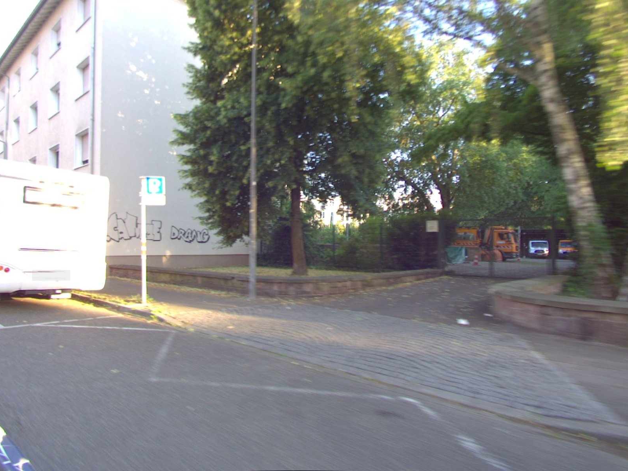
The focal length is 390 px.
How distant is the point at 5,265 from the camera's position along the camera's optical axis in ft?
26.0

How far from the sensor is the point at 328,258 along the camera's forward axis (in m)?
20.7

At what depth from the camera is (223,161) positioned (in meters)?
11.5

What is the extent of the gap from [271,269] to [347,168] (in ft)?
31.5

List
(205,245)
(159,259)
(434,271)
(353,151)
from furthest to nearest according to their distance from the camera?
(205,245)
(159,259)
(434,271)
(353,151)

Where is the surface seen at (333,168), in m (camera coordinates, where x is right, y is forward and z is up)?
(0.58, 11.46, 1.91)

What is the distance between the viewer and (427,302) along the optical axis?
8.76 meters

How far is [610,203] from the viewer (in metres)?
11.1

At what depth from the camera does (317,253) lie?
19.5 metres

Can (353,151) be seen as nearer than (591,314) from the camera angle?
No

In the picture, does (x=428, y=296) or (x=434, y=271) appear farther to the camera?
(x=434, y=271)

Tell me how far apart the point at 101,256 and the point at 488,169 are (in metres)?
28.6

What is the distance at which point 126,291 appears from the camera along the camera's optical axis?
1157cm

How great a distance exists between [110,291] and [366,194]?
901cm

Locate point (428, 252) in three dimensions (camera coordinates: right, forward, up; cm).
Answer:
(456, 1585, -68)

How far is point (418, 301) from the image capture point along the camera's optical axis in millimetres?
8975

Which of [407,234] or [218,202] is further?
[407,234]

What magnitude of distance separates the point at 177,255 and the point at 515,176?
2846cm

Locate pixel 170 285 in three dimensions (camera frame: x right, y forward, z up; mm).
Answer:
(-4696, 12687, -1594)

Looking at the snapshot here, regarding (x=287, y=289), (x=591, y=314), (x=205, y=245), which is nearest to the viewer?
(x=591, y=314)

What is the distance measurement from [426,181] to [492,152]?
17.6 ft

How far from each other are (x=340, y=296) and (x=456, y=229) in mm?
8515

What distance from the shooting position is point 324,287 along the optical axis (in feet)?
32.2
